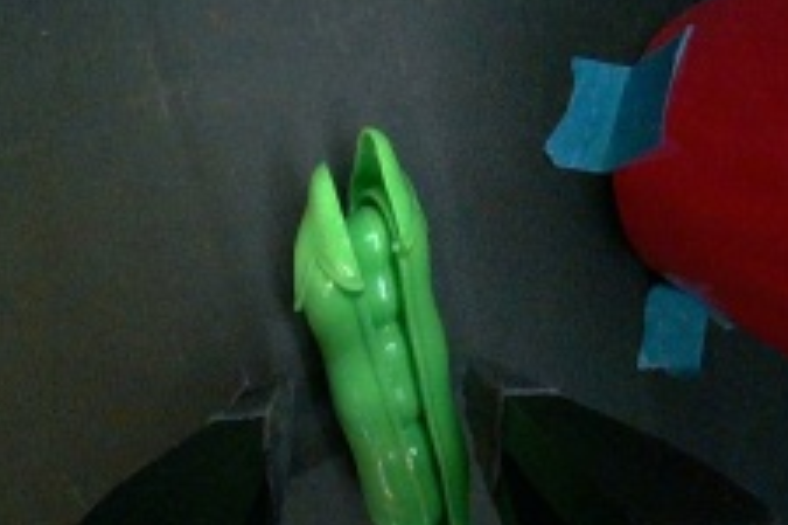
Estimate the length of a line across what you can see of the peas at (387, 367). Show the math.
Actual size ≈ 3.2 cm
Edge pixels: (326, 379), (446, 357)
Size in pixels = √((446 - 326)² + (379 - 357)²) = 122 px
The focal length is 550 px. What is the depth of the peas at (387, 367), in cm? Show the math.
Depth = focal length × actual size / size in pixels = 550 × 3.2 / 122 = 14.4 cm
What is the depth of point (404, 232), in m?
0.13
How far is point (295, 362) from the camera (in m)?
0.16
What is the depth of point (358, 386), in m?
0.14
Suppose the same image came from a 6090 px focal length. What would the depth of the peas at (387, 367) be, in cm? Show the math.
Depth = focal length × actual size / size in pixels = 6090 × 3.2 / 122 = 159.7 cm
